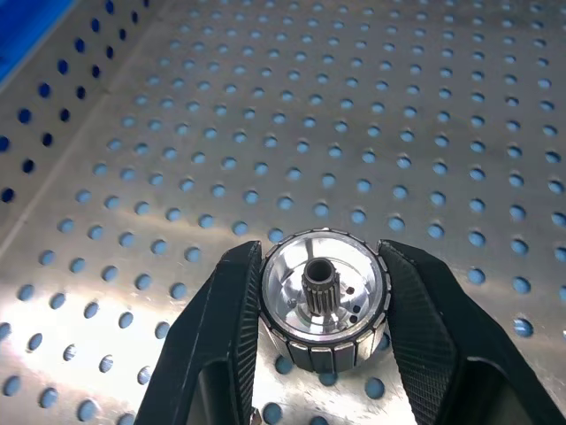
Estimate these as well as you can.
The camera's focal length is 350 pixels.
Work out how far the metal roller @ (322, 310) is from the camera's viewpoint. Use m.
0.085
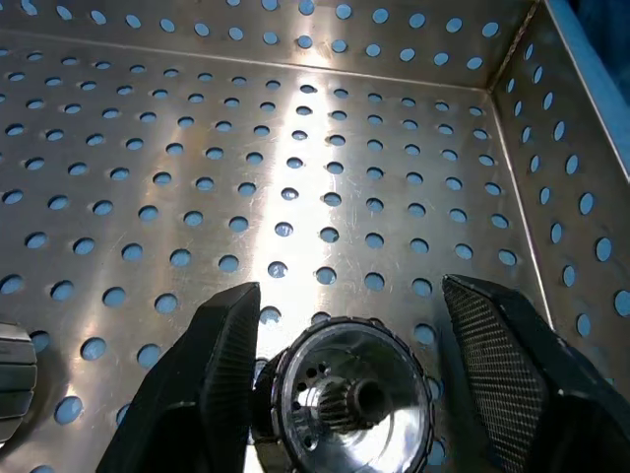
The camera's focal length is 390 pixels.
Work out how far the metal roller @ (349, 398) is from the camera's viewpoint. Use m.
0.080
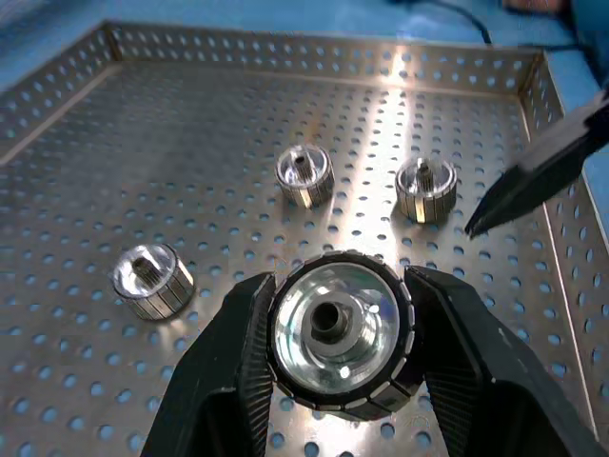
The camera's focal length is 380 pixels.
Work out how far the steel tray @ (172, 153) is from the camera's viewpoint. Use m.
0.297
